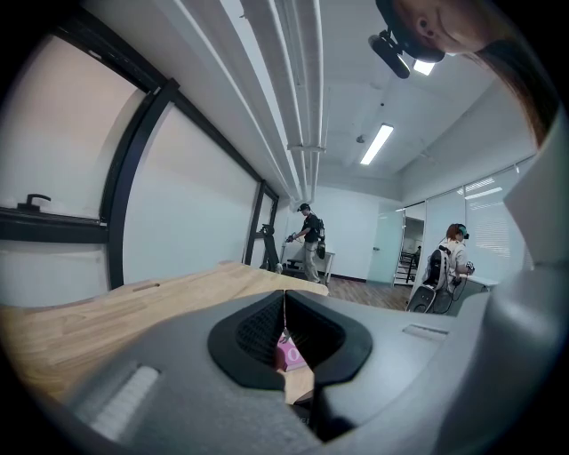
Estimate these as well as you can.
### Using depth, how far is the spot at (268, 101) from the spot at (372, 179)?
391.7 cm

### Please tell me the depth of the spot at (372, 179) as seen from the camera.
352.8 cm

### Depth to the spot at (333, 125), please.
228.3 cm

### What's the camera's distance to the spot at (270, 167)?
161.4 cm

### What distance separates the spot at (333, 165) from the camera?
378.6 cm

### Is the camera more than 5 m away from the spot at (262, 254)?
no

